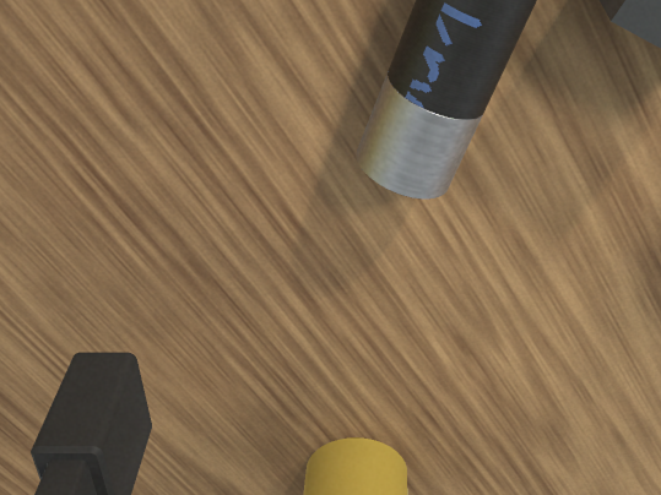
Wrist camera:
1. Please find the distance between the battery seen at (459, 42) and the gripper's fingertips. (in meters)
0.074 meters
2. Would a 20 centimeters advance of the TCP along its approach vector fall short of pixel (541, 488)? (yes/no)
no
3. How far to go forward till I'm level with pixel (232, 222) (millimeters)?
93 millimeters
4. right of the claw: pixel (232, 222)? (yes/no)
no
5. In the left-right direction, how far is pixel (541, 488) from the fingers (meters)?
0.031 meters to the right
